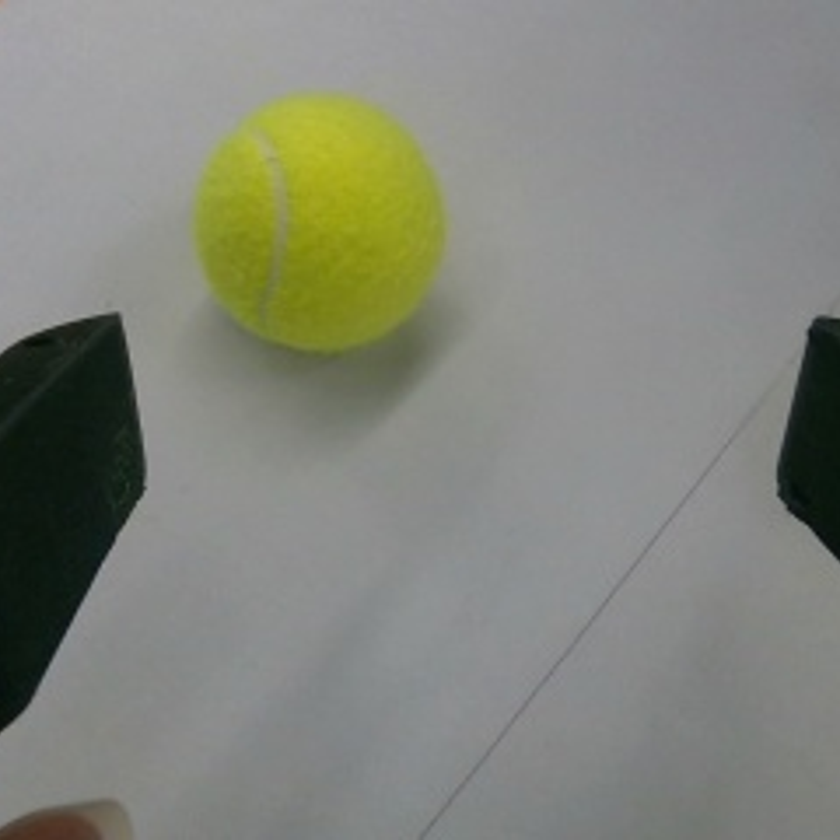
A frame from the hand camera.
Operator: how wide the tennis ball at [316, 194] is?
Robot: 0.061 m
